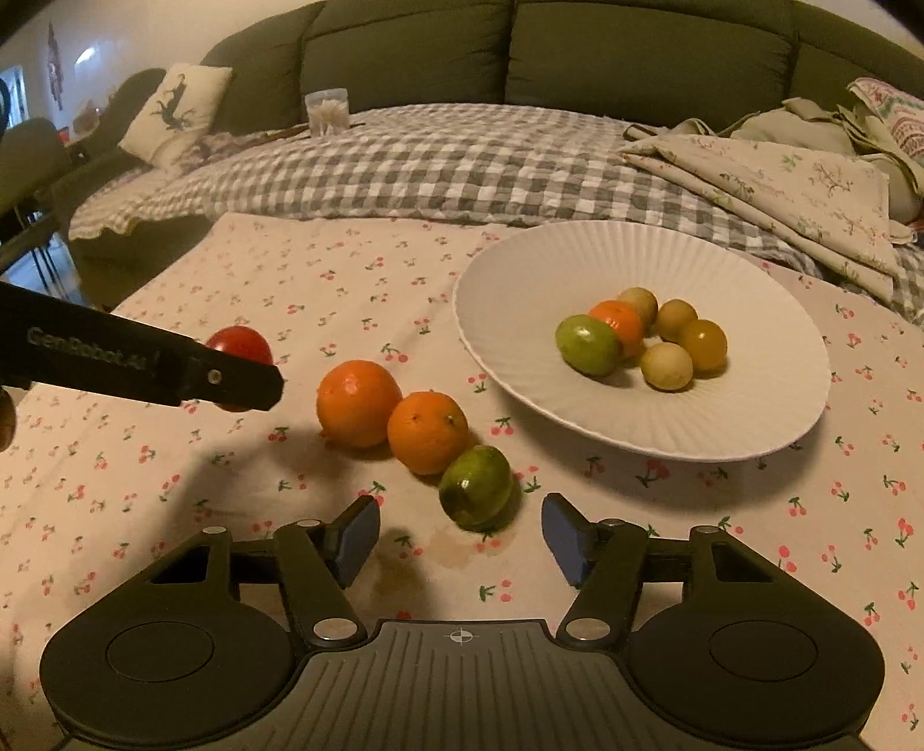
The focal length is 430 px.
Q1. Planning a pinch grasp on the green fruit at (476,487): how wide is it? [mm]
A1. ~32 millimetres

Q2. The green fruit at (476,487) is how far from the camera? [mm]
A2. ~164 millimetres

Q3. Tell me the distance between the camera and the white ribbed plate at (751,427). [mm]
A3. ~158 millimetres

